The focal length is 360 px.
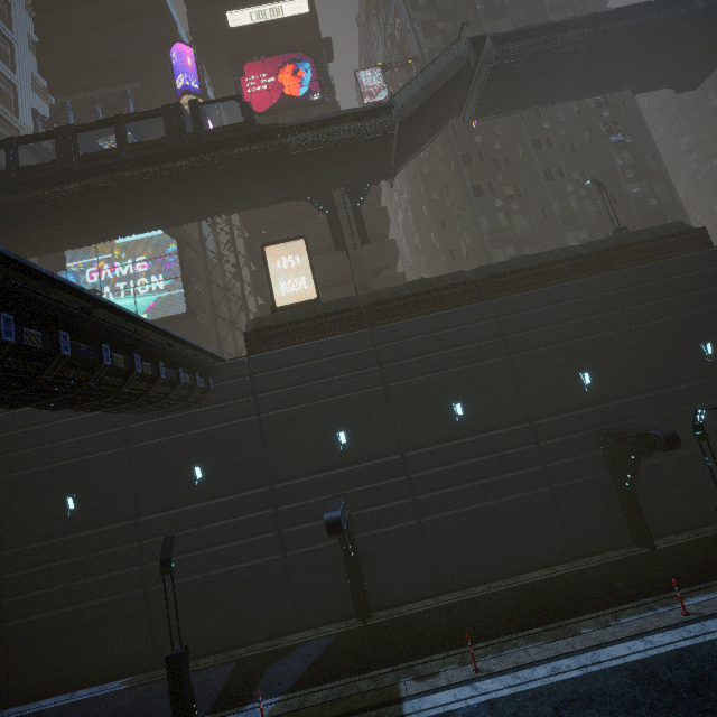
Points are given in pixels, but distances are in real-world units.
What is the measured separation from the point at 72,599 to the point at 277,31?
45.6 meters

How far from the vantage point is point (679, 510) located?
15.7m

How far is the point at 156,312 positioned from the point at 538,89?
31.6 metres

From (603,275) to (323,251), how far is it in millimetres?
20606

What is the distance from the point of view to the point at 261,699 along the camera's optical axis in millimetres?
11398

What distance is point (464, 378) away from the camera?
1659cm

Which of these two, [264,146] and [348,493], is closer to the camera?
[348,493]

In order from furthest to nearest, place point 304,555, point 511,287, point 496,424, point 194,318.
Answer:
point 194,318, point 511,287, point 496,424, point 304,555

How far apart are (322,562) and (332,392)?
7230 millimetres

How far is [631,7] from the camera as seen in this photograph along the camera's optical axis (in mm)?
20625

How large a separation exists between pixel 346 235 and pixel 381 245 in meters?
8.78

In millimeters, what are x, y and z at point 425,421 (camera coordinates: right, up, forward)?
(3059, -2905, 16453)

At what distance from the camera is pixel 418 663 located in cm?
1130

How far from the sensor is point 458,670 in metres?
10.6

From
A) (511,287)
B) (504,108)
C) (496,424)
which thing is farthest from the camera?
(504,108)

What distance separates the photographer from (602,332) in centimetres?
1709

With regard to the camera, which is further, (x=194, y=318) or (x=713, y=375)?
(x=194, y=318)

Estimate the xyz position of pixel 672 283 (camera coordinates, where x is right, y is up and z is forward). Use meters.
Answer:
(15.19, 3.60, 17.33)

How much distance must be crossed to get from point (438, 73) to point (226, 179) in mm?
13911

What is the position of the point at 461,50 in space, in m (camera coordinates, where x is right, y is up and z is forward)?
(6.09, 18.28, 21.31)

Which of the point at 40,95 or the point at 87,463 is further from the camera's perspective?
the point at 40,95

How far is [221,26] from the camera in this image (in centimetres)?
3350

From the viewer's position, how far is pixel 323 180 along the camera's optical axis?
74.2ft
